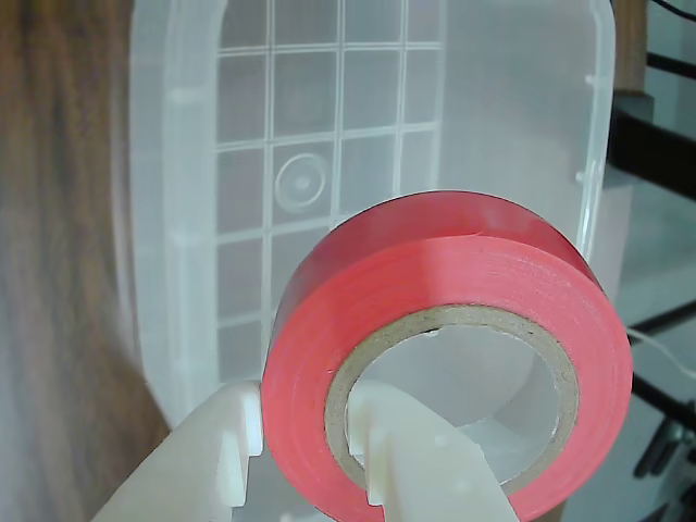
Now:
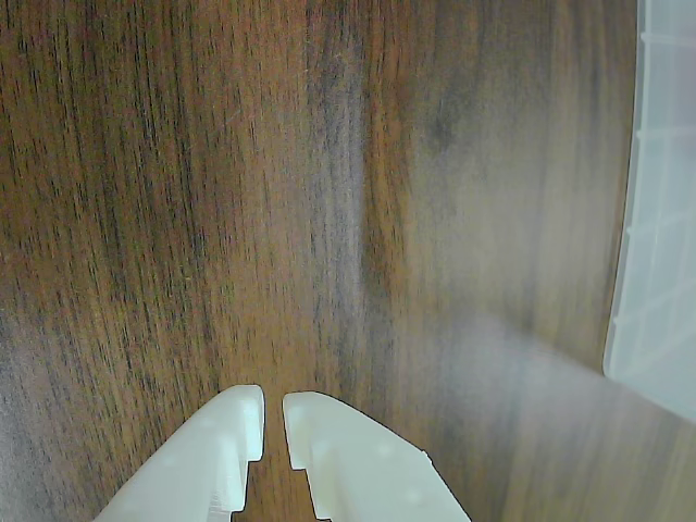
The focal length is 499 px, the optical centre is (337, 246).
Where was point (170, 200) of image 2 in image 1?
out of view
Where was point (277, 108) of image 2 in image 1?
out of view
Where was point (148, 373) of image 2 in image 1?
out of view
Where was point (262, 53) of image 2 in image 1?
out of view
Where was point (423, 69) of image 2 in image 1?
out of view
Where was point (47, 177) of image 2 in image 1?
out of view
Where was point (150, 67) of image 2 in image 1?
out of view
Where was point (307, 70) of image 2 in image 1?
out of view
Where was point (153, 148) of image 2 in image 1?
out of view
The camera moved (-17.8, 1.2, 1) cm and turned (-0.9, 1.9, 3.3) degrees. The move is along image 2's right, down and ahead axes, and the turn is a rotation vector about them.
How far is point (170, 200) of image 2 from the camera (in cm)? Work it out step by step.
Match in image 1: out of view, so can't triangulate
Depth ≈ 9.6 cm
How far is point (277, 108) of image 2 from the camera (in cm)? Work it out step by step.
Match in image 1: out of view, so can't triangulate
Depth ≈ 10.2 cm
